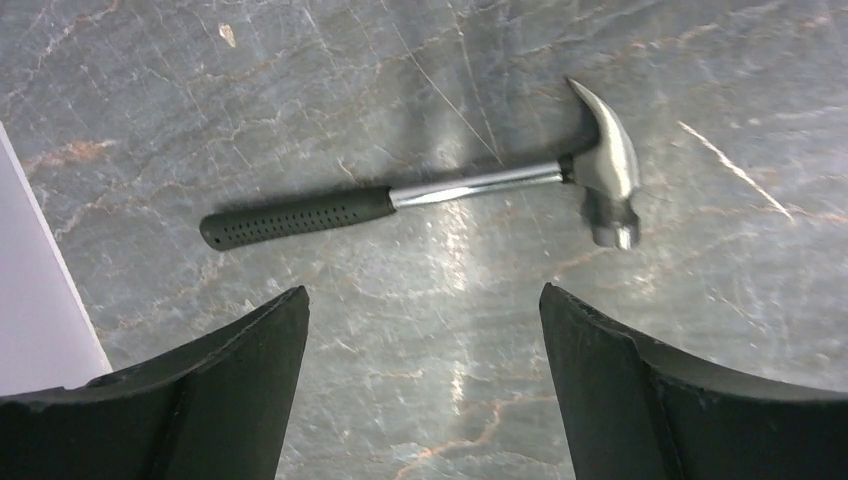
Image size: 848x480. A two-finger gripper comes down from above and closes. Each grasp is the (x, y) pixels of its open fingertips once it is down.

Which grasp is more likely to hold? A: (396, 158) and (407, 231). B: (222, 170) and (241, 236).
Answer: A

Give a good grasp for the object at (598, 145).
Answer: [[394, 158], [404, 231]]

